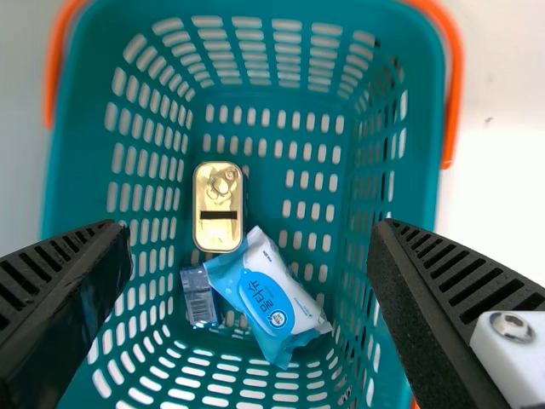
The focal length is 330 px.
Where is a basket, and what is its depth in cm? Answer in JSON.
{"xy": [289, 95], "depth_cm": 41.2}
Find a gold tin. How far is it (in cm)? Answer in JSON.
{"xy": [219, 207], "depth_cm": 37.6}
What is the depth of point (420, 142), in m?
0.22
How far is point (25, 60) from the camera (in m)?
0.36
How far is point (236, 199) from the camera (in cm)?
37.5
